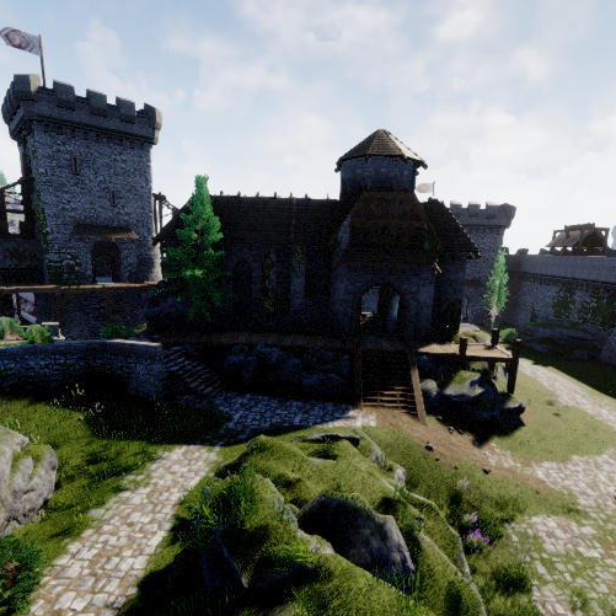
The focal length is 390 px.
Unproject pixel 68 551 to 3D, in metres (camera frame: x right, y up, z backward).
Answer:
(-5.61, -5.72, -8.94)

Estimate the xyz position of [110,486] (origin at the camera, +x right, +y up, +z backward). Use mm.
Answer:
(-6126, -5546, -11942)

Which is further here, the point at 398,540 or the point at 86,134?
the point at 86,134

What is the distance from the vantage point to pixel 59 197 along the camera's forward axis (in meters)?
36.4

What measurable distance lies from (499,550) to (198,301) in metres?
20.2

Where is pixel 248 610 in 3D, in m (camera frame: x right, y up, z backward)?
(-1.06, -5.48, -6.81)

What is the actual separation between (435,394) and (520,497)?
5931 mm

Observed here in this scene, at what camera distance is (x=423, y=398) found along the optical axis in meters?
20.1

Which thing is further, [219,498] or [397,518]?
[397,518]

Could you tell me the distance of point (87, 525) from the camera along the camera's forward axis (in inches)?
390

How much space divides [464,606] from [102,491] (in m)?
10.5

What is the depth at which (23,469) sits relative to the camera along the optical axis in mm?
9938

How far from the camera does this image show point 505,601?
35.0 feet

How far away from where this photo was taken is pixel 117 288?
37.8 metres

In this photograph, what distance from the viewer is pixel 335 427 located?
16.2 meters

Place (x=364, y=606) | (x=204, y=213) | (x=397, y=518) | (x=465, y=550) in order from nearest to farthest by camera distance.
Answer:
(x=364, y=606) → (x=397, y=518) → (x=465, y=550) → (x=204, y=213)

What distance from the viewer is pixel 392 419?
18263mm

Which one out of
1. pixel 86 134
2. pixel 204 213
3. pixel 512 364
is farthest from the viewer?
pixel 86 134

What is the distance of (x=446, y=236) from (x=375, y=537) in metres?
22.0

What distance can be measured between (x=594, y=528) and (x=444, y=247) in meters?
17.6

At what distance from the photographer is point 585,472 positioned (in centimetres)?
1753

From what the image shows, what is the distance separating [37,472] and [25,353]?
10.1 metres

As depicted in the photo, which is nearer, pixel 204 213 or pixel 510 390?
pixel 510 390
